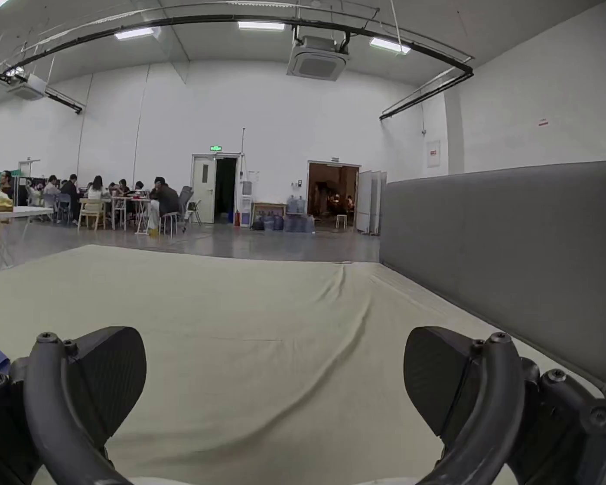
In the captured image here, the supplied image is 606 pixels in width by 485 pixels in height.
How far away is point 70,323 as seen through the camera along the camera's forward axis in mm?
463

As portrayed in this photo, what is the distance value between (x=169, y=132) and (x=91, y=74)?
424.2cm

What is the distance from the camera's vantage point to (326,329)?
27.74 inches

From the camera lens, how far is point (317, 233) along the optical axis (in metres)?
6.642

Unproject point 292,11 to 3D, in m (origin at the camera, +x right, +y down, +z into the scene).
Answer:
(-0.062, -4.682, 3.528)

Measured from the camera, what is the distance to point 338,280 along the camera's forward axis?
1158mm

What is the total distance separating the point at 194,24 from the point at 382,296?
6820 mm

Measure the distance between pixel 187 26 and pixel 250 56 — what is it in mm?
2199

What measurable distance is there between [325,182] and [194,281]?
690.2cm

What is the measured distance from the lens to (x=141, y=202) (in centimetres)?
447.2

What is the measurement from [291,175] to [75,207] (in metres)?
5.821

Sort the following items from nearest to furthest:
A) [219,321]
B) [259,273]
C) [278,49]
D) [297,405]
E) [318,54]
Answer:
[297,405] < [219,321] < [259,273] < [318,54] < [278,49]

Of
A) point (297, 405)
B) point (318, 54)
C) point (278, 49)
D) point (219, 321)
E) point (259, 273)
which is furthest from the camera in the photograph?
point (278, 49)

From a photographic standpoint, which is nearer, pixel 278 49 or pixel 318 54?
pixel 318 54

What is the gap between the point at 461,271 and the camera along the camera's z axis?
825mm

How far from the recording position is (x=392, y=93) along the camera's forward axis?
6767 mm

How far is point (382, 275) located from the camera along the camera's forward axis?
1267 millimetres

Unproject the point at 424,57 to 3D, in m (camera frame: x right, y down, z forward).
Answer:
(3.458, -4.746, 4.837)

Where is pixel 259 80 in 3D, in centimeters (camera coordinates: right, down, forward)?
(-118.9, -479.1, 614.1)

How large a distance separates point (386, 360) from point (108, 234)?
5325 millimetres

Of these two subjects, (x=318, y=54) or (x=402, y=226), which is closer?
(x=402, y=226)

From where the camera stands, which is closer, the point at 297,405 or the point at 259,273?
the point at 297,405

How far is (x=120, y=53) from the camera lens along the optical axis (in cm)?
436.7
